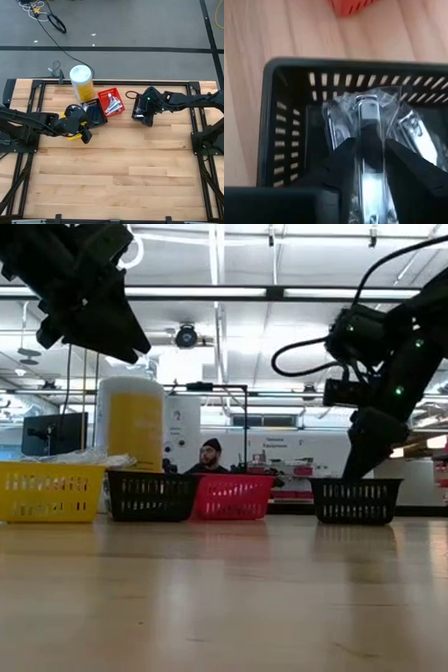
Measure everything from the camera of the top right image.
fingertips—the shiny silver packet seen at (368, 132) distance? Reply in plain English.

Distance from the fingertips to the shiny silver packet seen at (368, 132): 0.8 cm.

